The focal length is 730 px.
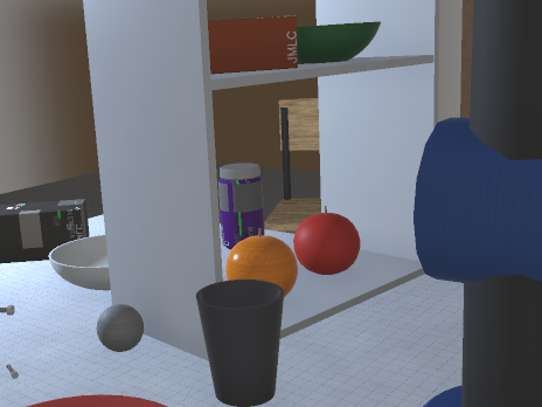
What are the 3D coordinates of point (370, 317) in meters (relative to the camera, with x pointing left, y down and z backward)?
(-0.105, 0.122, -0.793)

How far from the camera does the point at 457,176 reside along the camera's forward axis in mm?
444

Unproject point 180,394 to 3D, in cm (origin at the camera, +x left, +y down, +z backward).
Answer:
(7.9, 16.6, -62.8)

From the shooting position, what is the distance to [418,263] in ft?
3.089

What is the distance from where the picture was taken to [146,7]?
0.658 metres

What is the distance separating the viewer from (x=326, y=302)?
2.677 ft

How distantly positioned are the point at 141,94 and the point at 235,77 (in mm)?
97

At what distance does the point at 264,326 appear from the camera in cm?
58.7

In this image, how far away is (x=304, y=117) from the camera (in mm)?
2832

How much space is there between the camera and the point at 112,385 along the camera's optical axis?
64.8 cm

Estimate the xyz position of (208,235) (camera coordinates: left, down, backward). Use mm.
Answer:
(57, 29, -659)

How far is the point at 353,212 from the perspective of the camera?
1.008 metres

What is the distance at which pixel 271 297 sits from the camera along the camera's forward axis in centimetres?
63.2
